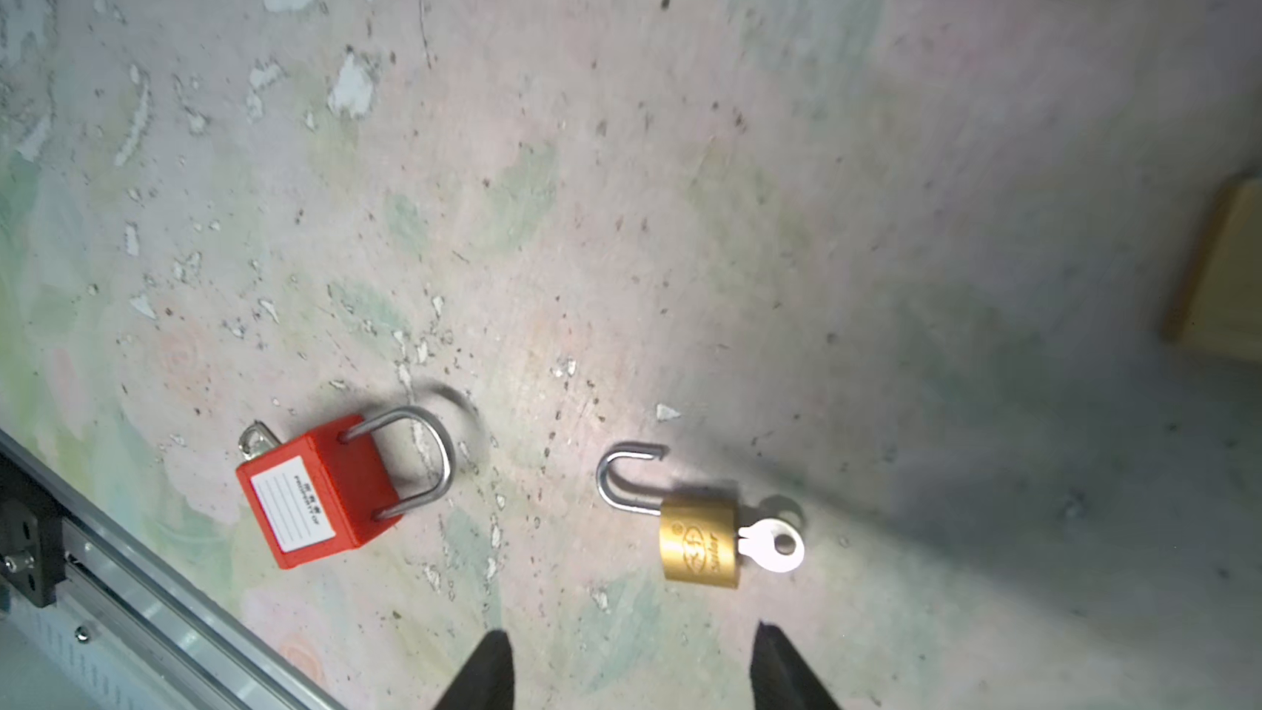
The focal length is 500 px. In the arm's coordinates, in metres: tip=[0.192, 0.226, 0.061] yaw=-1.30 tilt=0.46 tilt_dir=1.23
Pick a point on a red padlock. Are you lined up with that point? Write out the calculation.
Red padlock: at (322, 501)
Where the gripper would land: (679, 543)
Gap right in the image ≈ -0.114 m
Gap up in the image ≈ -0.005 m, ignoring height (the point only appears above the landing spot because of the viewpoint)
Image right, in the arm's axes = (cos(yaw), sin(yaw)) = (cos(-1.30), sin(-1.30)) = (0.267, -0.964)
Image up, in the arm's axes = (-sin(yaw), cos(yaw)) = (0.964, 0.267)
Move = gap right · image right + gap up · image up = -0.114 · (0.267, -0.964) + (-0.005) · (0.964, 0.267) = (-0.035, 0.109) m
Goal = tip + move = (0.192, 0.226) + (-0.035, 0.109) = (0.157, 0.335) m
Distance to move = √((-0.035)² + 0.109²) = 0.114 m
Lined up (within 0.02 m)? 0.114 ≥ 0.02, so no
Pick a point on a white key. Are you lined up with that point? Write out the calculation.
White key: at (775, 547)
Where the gripper would land: (679, 543)
Gap right in the image ≈ 0.023 m
Gap up in the image ≈ -0.001 m
Image right, in the arm's axes = (cos(yaw), sin(yaw)) = (cos(-1.30), sin(-1.30)) = (0.267, -0.964)
Image up, in the arm's axes = (-sin(yaw), cos(yaw)) = (0.964, 0.267)
Move = gap right · image right + gap up · image up = 0.023 · (0.267, -0.964) + (-0.001) · (0.964, 0.267) = (0.005, -0.022) m
Goal = tip + move = (0.192, 0.226) + (0.005, -0.022) = (0.197, 0.204) m
Distance to move = √(0.005² + (-0.022)²) = 0.023 m
Lined up (within 0.02 m)? 0.023 ≥ 0.02, so no
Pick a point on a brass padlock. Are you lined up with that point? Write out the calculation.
Brass padlock: at (699, 540)
Where the gripper would land: (679, 543)
Gap right in the image ≈ 0.006 m
Gap up in the image ≈ 0.002 m
Image right, in the arm's axes = (cos(yaw), sin(yaw)) = (cos(-1.30), sin(-1.30)) = (0.267, -0.964)
Image up, in the arm's axes = (-sin(yaw), cos(yaw)) = (0.964, 0.267)
Move = gap right · image right + gap up · image up = 0.006 · (0.267, -0.964) + 0.002 · (0.964, 0.267) = (0.004, -0.005) m
Goal = tip + move = (0.192, 0.226) + (0.004, -0.005) = (0.196, 0.221) m
Distance to move = √(0.004² + (-0.005)²) = 0.006 m
Lined up (within 0.02 m)? 0.006 < 0.02, so yes
